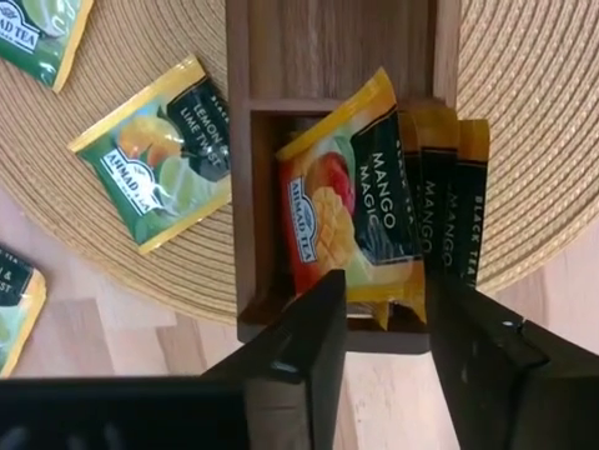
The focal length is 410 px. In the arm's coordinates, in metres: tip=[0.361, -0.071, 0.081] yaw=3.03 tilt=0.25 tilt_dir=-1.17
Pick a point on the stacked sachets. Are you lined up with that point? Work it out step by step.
Stacked sachets: pixel (382, 200)
Spot straight below the gripper: (395, 279)
Error right in the image ~ -0.004 m
Error up in the image ~ 0.023 m
Image right, in the arm's axes = (cos(yaw), sin(yaw)) = (cos(3.03), sin(3.03)) = (-0.994, 0.111)
Image up, in the arm's axes = (-sin(yaw), cos(yaw)) = (-0.111, -0.994)
Move = error right * image right + error up * image up = -0.004 * (-0.994, 0.111) + 0.023 * (-0.111, -0.994) = (0.001, -0.023) m
Goal = tip + move = (0.361, -0.071) + (0.001, -0.023) = (0.362, -0.094) m
Length of the move = sqrt(0.001**2 + (-0.023)**2) = 0.023 m
Lined up (within 0.02 m)? 0.023 >= 0.02, so no
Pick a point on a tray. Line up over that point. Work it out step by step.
Tray: pixel (242, 225)
Spot straight below the gripper: (395, 279)
Error right in the image ~ -0.054 m
Error up in the image ~ 0.012 m
Image right, in the arm's axes = (cos(yaw), sin(yaw)) = (cos(3.03), sin(3.03)) = (-0.994, 0.111)
Image up, in the arm's axes = (-sin(yaw), cos(yaw)) = (-0.111, -0.994)
Move = error right * image right + error up * image up = -0.054 * (-0.994, 0.111) + 0.012 * (-0.111, -0.994) = (0.052, -0.018) m
Goal = tip + move = (0.361, -0.071) + (0.052, -0.018) = (0.413, -0.089) m
Length of the move = sqrt(0.052**2 + (-0.018)**2) = 0.055 m
Lined up to begin with (within 0.02 m)? 0.055 >= 0.02, so no
